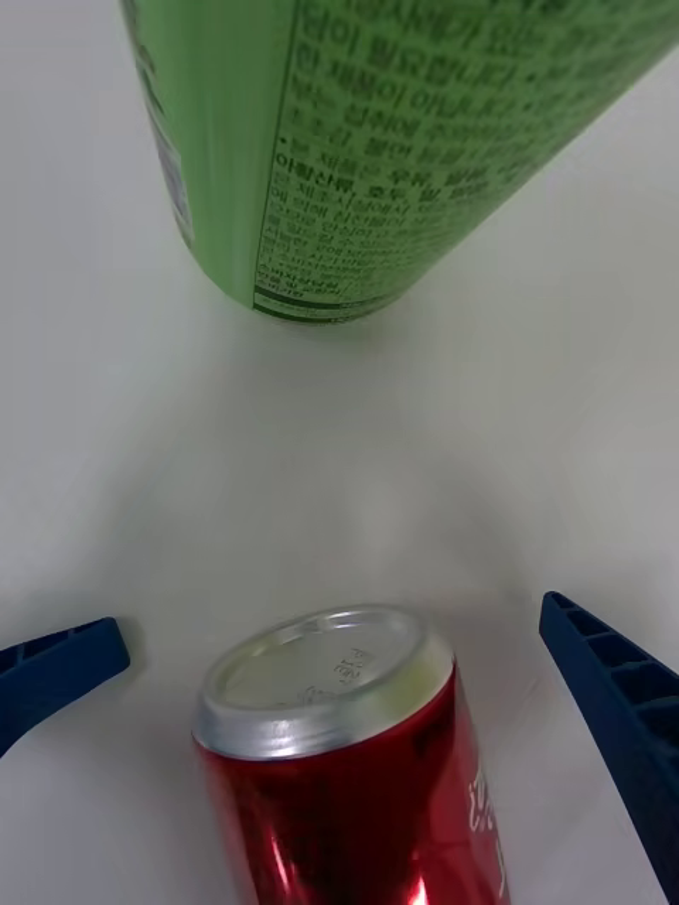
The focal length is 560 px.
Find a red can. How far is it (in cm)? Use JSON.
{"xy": [341, 777], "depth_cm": 8.4}
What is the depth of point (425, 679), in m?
0.093
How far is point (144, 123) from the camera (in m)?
0.128
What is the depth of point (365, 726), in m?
0.086
